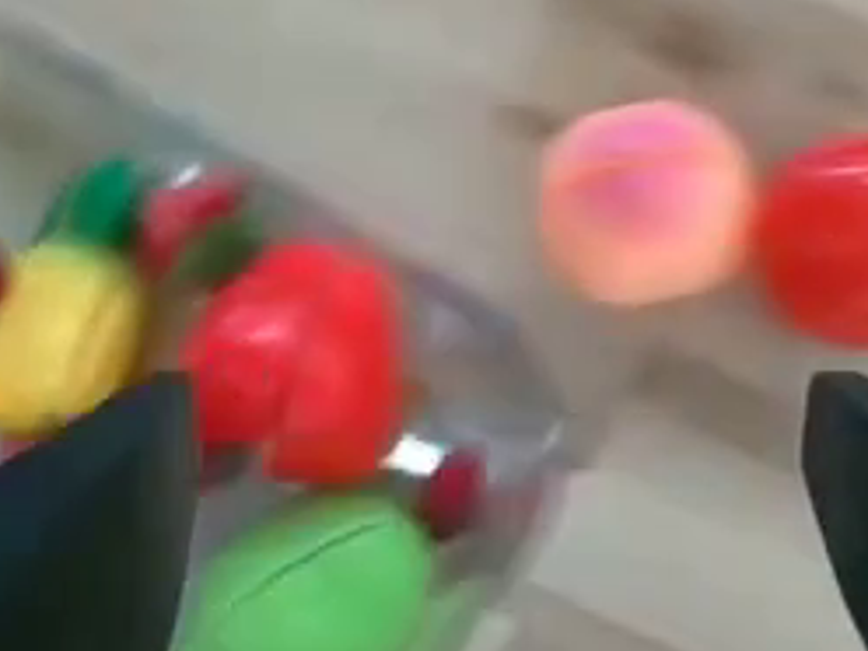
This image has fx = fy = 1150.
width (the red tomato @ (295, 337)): 5 cm.
